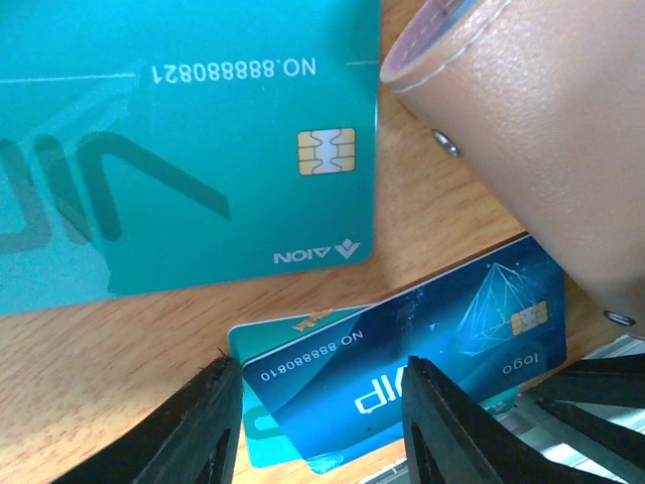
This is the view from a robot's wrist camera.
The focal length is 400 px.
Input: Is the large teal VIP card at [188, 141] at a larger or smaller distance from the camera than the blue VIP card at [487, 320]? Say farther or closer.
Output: closer
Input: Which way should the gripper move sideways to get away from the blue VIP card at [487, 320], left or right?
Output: left
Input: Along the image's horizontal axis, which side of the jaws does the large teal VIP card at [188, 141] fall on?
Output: left
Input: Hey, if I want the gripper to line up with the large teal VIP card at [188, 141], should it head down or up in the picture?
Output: up
